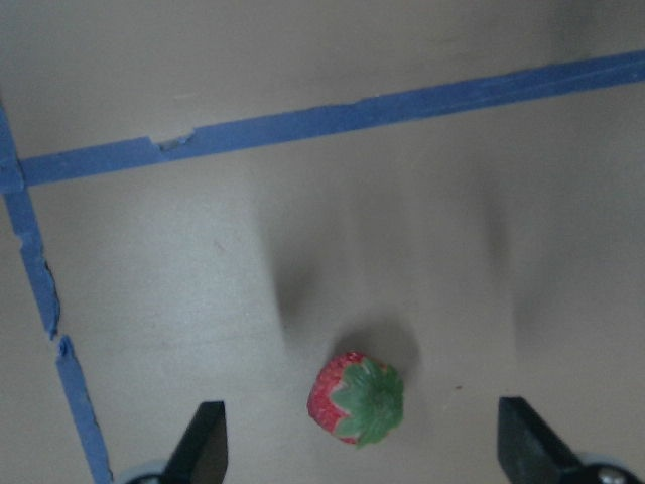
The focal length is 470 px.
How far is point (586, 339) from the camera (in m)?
0.176
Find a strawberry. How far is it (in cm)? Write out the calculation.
Position in the image: (355, 402)
Opposite edges: (315, 380), (401, 418)
Size in pixels = √((401 − 315)² + (418 − 380)²) = 94 px
Real size ≈ 3.2 cm
Distance from the camera = focal length × real size ÷ size in pixels = 470 × 3.2 ÷ 94 = 16.0 cm
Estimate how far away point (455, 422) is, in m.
0.187
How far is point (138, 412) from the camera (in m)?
0.191
